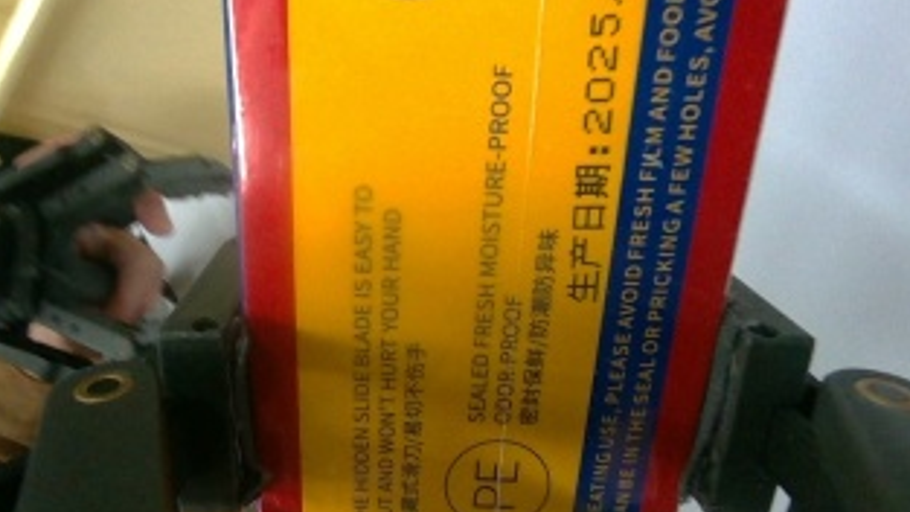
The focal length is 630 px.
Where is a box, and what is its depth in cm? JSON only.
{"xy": [504, 50], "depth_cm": 6.5}
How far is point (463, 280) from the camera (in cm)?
7.3
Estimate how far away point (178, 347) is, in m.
0.07
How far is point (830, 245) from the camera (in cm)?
20.5
